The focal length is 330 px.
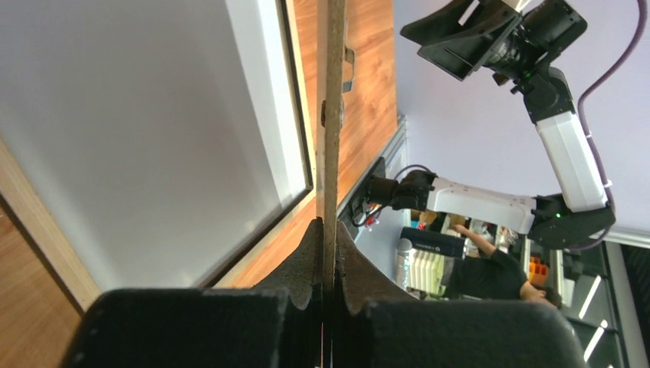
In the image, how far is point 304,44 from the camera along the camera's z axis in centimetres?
47.1

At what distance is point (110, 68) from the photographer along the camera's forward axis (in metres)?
0.252

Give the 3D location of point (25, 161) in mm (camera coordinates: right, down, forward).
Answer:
(-201, -17, 216)

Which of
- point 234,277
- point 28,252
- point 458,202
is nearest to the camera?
point 28,252

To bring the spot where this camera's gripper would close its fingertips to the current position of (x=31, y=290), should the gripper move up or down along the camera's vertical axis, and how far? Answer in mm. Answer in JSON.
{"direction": "down", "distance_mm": 55}

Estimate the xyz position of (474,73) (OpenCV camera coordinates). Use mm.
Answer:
(363, -286, 830)

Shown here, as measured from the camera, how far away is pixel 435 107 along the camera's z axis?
3.038ft

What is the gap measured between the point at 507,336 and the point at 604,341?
5232mm

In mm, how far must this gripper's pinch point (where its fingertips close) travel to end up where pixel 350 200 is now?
550

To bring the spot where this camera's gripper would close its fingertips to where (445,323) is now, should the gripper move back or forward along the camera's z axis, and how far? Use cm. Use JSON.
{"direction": "back", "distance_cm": 11.7}

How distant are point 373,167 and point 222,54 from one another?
19.78 inches

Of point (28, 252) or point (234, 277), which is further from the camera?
point (234, 277)

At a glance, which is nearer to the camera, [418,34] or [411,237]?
[418,34]

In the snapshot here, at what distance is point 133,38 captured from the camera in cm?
26.4

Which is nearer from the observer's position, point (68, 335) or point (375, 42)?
point (68, 335)

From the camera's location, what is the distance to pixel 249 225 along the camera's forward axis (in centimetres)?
42.5

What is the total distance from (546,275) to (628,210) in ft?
11.907

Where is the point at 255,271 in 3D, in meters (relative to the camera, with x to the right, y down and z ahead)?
(-0.102, 0.114, 0.448)

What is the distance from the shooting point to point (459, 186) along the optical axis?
674 millimetres

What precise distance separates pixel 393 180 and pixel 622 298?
15.436ft

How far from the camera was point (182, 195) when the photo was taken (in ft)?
1.079

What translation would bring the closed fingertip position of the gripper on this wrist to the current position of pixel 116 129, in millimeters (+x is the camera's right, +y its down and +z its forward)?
(-171, -63, 114)

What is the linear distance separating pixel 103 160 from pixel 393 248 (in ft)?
3.026

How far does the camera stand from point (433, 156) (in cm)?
101.3

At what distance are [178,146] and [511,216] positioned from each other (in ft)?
1.915

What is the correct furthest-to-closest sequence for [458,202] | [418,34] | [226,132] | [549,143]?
1. [458,202]
2. [549,143]
3. [418,34]
4. [226,132]

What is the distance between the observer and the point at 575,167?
0.530 metres
